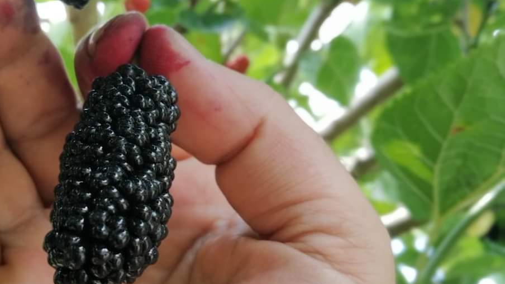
Operator: How much distance separates the camera from the mulberry tree branch at (364, 104)? In mm, please. Just the number.
Robot: 364
Operator: Say which is more distant from the camera: the black mulberry fruit at (114, 184) or point (45, 188).
Robot: point (45, 188)
Operator: Pick the nearer of point (475, 6) and point (139, 148).
Robot: point (139, 148)
Operator: Say the depth of point (156, 43). In mm, please. Just the number.
Robot: 197
Operator: Checking: how far is the black mulberry fruit at (114, 184) from the mulberry tree branch at (364, 104)? In mm, please. Just the number.
Robot: 212
